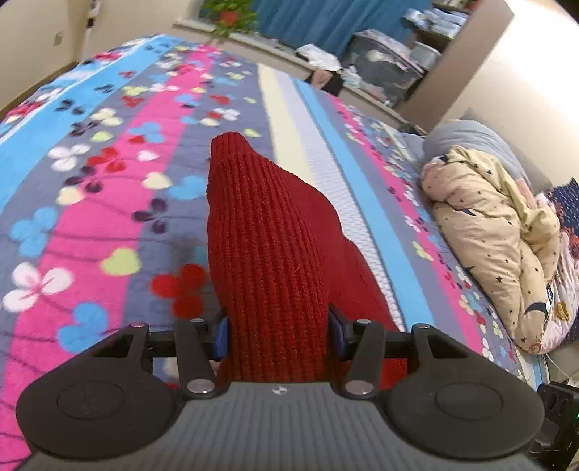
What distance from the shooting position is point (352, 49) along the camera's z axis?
1.892 m

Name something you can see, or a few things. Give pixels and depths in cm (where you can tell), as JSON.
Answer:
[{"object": "crumpled beige star-print blanket", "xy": [496, 238], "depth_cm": 64.4}, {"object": "flowered bedspread", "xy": [90, 217], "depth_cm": 27.0}, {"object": "red ribbed knit garment", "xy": [263, 246]}, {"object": "grey pillow", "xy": [470, 137], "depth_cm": 83.4}, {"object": "potted plant", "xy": [227, 14], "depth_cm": 136.7}]

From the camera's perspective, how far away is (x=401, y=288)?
1.535 feet

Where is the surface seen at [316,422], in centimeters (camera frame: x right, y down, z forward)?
(0.8, 3.9, 4.8)

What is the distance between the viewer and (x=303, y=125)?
2.593ft

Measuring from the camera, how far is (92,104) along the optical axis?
400 mm

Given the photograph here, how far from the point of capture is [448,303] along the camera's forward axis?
0.529 m

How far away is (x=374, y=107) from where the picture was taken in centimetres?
186.6

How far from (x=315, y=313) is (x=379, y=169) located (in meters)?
0.889

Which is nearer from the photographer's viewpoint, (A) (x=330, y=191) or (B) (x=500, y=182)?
(A) (x=330, y=191)

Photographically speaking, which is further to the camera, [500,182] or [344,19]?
[344,19]

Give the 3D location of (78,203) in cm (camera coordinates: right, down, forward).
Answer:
(-26.0, -5.0, 27.1)

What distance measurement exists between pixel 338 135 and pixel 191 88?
1.746 feet

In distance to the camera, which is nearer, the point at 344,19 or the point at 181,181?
the point at 181,181

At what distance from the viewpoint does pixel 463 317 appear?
0.529 metres

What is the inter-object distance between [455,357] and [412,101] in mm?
2396

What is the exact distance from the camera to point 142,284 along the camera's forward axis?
0.845ft

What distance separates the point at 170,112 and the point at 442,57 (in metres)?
2.248
